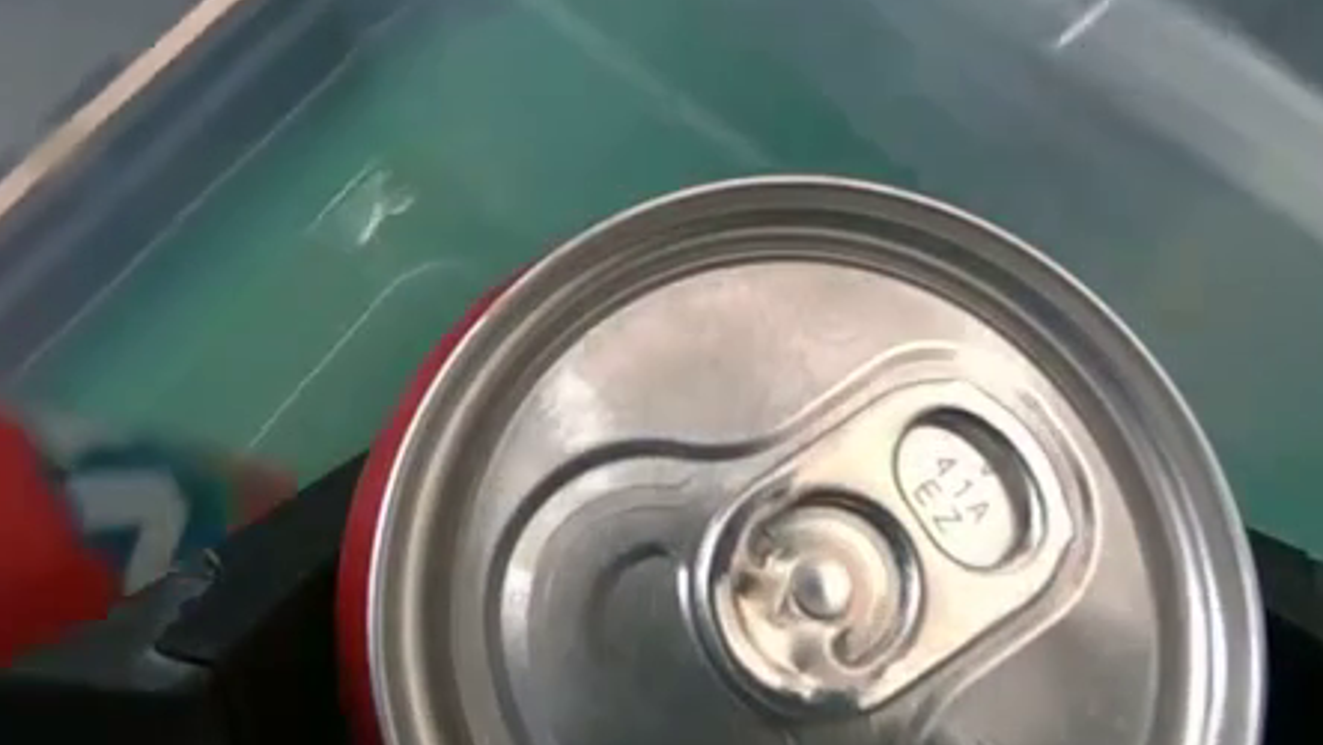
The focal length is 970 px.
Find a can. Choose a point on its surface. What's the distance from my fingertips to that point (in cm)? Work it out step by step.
Where the fingertips would meet: pixel (729, 476), depth ≈ 11.0 cm
Can: pixel (800, 576), depth ≈ 6.4 cm
Ahead = object depth - fingertip depth = 6.4 - 11.0 = -4.6 cm
Right of the fingertips ≈ 0.1 cm
Down from the fingertips ≈ -0.1 cm
Total distance = √(ahead² + right² + down²) = √((-4.6)² + 0.1² + (-0.1)²) = 4.6 cm
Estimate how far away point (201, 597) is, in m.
0.067
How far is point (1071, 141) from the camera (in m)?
0.224
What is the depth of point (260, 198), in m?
0.226
